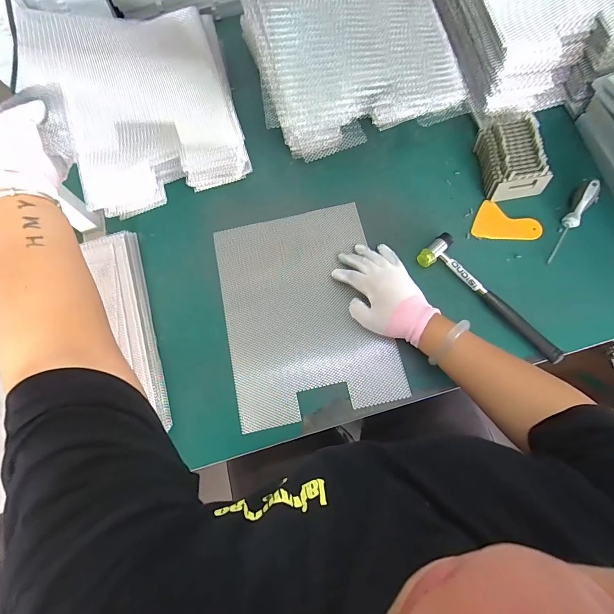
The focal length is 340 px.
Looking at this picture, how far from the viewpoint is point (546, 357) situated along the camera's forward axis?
48.7cm

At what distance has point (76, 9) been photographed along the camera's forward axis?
0.595m

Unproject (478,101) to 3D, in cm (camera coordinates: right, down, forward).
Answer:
(29.5, -35.3, 59.0)

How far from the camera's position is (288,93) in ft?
1.530

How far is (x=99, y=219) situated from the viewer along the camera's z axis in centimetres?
59.6

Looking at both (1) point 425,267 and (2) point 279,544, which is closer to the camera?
(2) point 279,544

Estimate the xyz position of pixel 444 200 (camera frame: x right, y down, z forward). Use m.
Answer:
(0.233, -0.181, 0.582)

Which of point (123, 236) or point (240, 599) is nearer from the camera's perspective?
point (240, 599)

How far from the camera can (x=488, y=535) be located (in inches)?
8.78

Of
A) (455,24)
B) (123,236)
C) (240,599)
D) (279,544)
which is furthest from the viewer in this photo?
(455,24)

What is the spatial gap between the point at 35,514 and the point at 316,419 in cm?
34.4

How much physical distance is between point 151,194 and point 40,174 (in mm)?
234

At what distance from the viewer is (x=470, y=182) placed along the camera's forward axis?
587mm

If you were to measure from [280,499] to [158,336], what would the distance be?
35.8 cm

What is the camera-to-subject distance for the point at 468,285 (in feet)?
1.721

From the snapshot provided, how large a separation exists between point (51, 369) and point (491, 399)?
1.475ft

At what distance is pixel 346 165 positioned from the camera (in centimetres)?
62.7

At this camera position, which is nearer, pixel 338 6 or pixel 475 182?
pixel 338 6

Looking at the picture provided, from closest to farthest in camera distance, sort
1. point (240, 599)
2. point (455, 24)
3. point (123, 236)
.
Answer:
1. point (240, 599)
2. point (123, 236)
3. point (455, 24)

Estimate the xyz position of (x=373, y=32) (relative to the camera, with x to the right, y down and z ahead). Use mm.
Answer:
(95, -390, 486)

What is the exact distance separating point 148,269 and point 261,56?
36.1 cm

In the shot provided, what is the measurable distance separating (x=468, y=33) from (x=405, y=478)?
68.2 cm

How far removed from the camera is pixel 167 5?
0.683 meters
